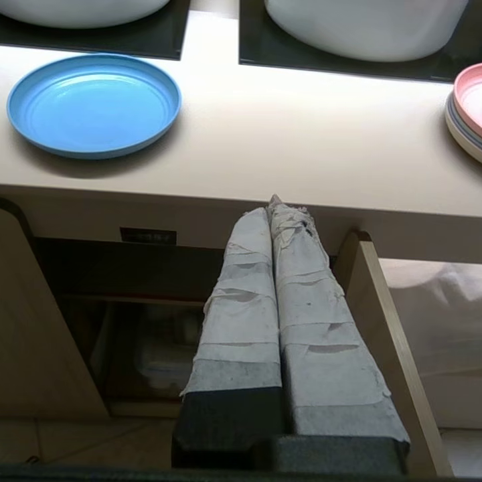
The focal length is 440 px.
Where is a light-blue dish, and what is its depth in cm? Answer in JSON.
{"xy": [94, 104], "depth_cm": 54.1}
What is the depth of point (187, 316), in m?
1.04
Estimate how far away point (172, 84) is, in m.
0.55
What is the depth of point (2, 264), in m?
0.55
